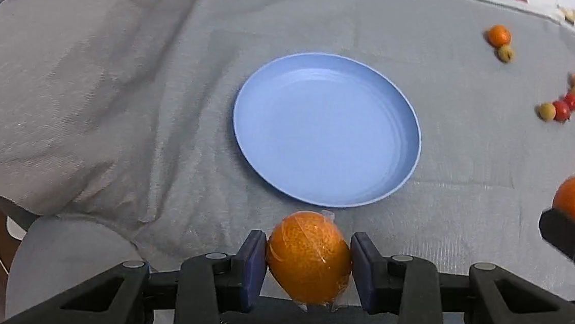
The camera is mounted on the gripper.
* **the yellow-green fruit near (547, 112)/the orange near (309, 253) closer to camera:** The orange.
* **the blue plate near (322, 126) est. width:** 19 centimetres.
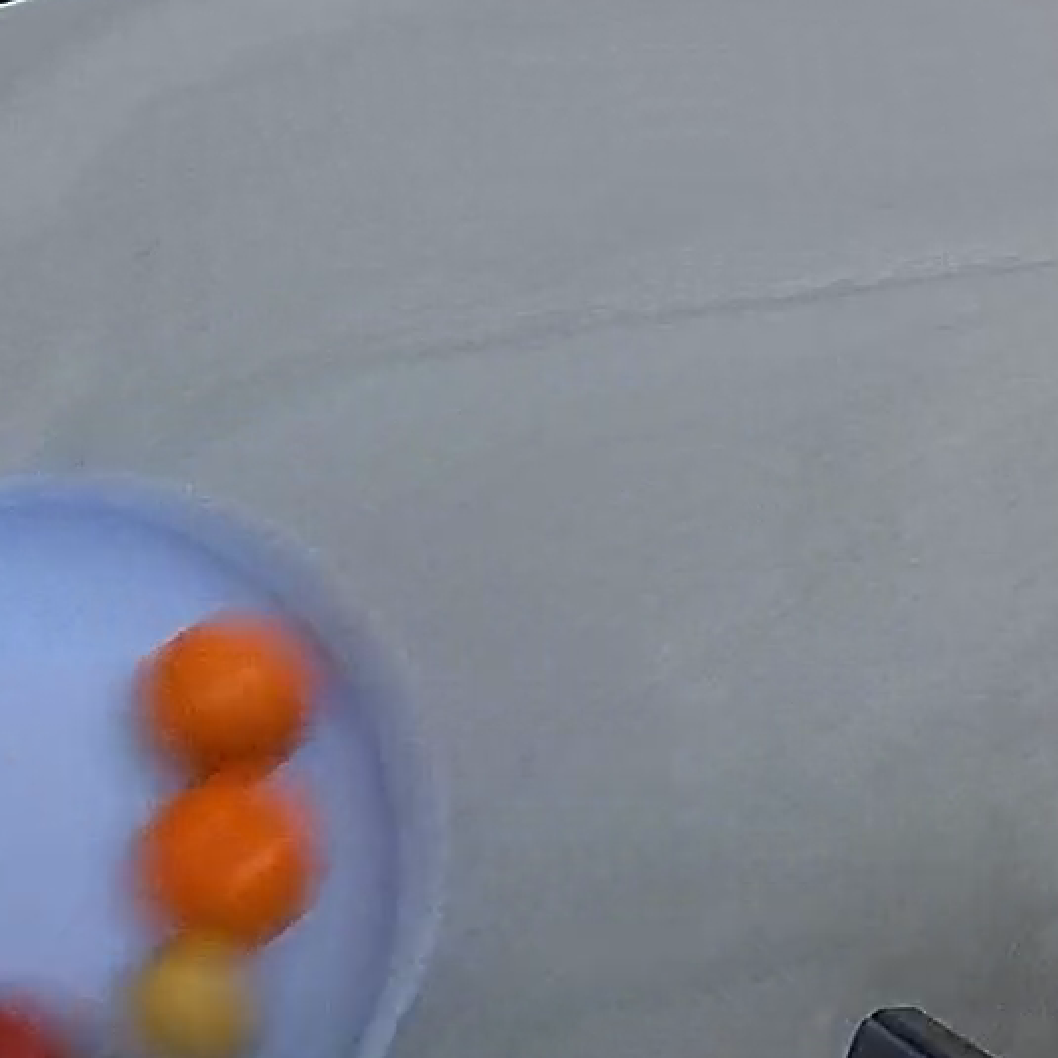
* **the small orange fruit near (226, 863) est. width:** 4 centimetres.
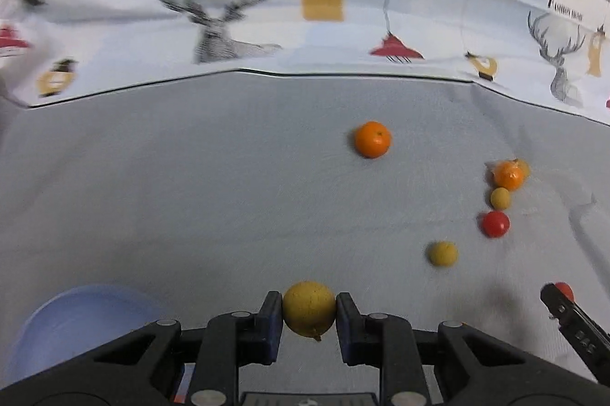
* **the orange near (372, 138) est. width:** 4 centimetres.
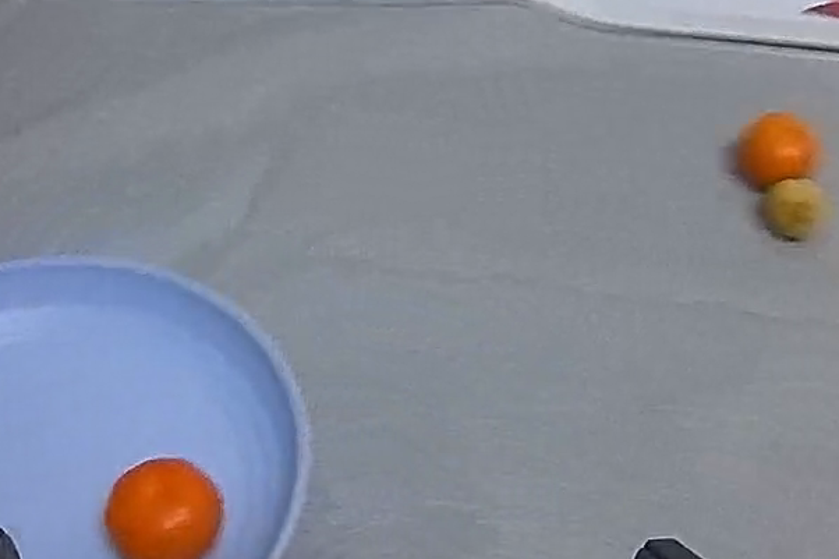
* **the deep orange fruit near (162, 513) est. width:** 4 centimetres.
